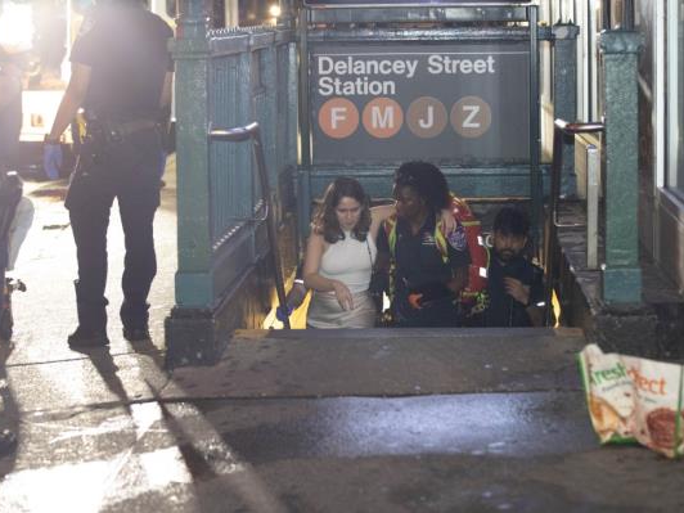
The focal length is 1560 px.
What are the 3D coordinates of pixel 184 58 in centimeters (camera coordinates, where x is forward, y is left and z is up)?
(719, 73, 91)

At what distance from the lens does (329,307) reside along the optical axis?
29.4 feet

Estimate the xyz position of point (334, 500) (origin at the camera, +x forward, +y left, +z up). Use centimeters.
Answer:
(543, 2, -85)

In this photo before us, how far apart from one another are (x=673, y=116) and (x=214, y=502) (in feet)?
13.5

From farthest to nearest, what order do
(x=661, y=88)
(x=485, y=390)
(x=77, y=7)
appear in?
(x=77, y=7), (x=661, y=88), (x=485, y=390)

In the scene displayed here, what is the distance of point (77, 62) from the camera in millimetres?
7984

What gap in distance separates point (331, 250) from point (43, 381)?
6.98 ft

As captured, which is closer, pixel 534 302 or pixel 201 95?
pixel 201 95

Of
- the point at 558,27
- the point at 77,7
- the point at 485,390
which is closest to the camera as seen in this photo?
the point at 485,390

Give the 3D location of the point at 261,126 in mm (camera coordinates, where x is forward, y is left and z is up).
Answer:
(9739, 503, 812)

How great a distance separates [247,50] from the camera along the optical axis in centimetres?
874

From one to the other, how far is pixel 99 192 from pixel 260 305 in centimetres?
144

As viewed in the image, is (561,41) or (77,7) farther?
(77,7)

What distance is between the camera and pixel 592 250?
830 cm

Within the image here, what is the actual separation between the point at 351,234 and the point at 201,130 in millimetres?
1864

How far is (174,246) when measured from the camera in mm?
12375

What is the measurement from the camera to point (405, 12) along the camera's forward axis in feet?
34.9

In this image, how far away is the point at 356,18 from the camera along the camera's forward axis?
422 inches

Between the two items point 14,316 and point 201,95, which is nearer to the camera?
point 201,95

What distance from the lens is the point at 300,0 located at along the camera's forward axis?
10663 millimetres

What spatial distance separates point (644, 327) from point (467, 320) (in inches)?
90.1

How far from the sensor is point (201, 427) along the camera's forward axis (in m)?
6.38

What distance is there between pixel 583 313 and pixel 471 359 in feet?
3.00
